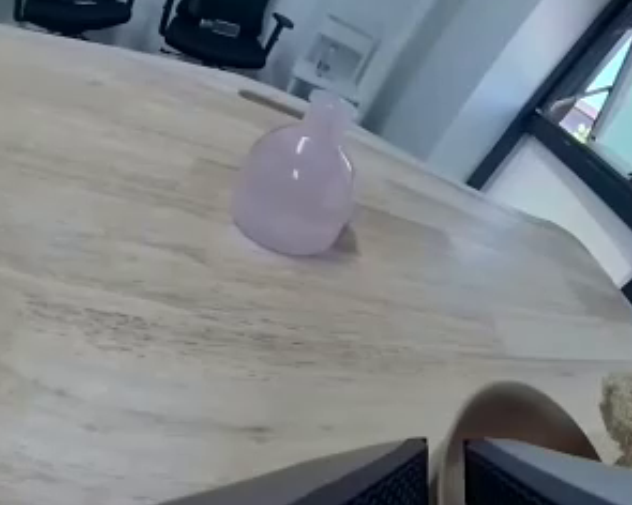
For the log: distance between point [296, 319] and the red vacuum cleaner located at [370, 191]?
red vacuum cleaner not visible
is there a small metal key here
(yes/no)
no
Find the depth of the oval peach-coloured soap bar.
no oval peach-coloured soap bar in view
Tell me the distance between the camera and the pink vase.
about 0.201 metres
